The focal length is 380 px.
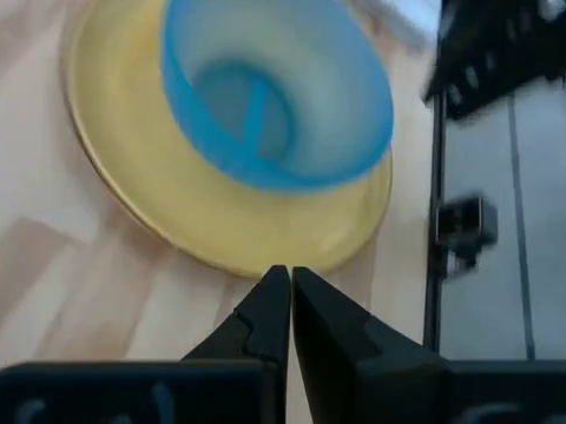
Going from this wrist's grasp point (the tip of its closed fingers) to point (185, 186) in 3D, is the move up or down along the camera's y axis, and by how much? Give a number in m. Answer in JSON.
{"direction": "up", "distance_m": 0.038}

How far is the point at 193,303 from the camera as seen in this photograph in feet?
0.869

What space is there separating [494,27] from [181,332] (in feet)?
0.881

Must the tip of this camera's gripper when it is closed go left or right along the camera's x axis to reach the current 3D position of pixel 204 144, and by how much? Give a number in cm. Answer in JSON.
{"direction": "left", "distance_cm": 5.1}

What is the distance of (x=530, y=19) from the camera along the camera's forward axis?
218 millimetres

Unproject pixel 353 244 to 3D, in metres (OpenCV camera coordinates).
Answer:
(0.057, 0.027, 0.319)

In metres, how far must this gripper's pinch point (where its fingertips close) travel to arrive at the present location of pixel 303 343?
0.024

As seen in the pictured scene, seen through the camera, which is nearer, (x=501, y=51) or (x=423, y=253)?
(x=501, y=51)

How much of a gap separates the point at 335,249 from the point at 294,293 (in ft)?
0.729

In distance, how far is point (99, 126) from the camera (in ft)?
0.748

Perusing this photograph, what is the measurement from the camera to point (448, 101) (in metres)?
0.260

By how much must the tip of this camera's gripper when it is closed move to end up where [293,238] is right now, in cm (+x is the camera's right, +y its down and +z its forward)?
(0.5, 0.0, 18.3)

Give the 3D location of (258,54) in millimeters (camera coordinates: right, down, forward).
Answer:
(-21, -135, 326)

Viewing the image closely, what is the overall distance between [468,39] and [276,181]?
0.142m

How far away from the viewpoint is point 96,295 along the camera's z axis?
233mm

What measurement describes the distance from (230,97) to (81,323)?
20.3 cm

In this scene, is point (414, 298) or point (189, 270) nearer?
point (189, 270)

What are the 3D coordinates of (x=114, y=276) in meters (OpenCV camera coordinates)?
(-0.110, 0.042, 0.242)

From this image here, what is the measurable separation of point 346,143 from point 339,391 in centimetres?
25.2

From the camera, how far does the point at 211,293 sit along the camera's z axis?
0.901 feet

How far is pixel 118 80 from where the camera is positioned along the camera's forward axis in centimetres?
25.5

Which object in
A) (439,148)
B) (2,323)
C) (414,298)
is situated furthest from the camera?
(439,148)

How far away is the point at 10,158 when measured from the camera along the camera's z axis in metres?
0.226

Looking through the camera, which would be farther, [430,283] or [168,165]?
[430,283]

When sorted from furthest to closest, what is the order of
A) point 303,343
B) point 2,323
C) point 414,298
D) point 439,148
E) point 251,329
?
point 439,148, point 414,298, point 2,323, point 303,343, point 251,329

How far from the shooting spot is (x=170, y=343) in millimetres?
249

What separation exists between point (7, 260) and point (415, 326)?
336 mm
